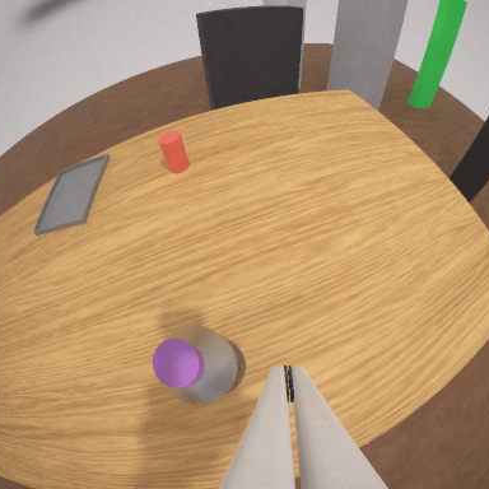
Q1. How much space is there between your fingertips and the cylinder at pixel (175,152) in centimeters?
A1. 34.3

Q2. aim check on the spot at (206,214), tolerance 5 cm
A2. no

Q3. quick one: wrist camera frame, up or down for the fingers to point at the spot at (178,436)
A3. down

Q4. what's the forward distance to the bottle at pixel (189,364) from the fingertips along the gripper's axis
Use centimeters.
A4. 1.7

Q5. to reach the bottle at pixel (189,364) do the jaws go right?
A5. no

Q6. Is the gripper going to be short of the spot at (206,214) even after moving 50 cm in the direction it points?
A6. no

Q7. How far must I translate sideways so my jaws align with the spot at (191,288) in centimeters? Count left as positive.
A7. 10.1

